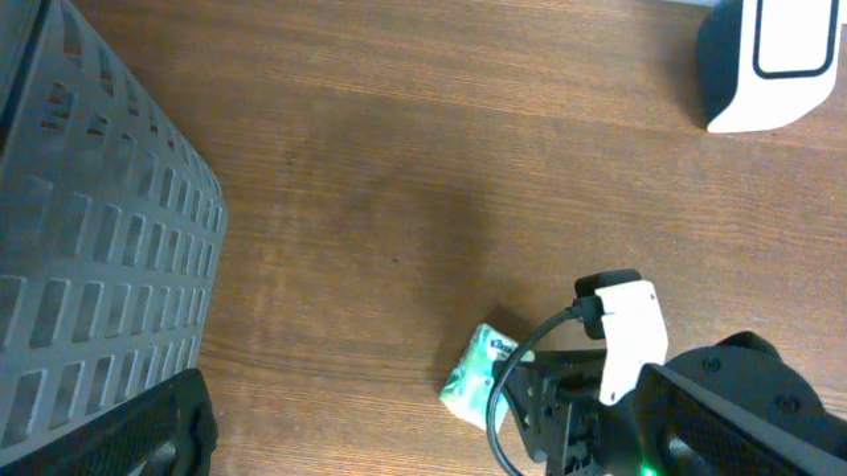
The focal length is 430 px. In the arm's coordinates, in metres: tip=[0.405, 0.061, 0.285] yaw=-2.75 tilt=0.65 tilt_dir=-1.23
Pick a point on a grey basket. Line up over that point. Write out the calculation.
Grey basket: pixel (91, 238)
Where the gripper would land: (409, 339)
Error right in the image ≈ -0.152 m
Error up in the image ≈ 0.051 m
Image right, in the arm's axes = (cos(yaw), sin(yaw)) = (cos(-2.75), sin(-2.75)) = (-0.924, -0.382)
Image up, in the arm's axes = (-sin(yaw), cos(yaw)) = (0.382, -0.924)
Move = error right * image right + error up * image up = -0.152 * (-0.924, -0.382) + 0.051 * (0.382, -0.924) = (0.160, 0.011) m
Target = tip + move = (0.405, 0.061) + (0.160, 0.011) = (0.565, 0.072) m
Distance to move = sqrt(0.160^2 + 0.011^2) = 0.160 m
Lined up to begin with (within 0.02 m)? 0.160 >= 0.02, so no
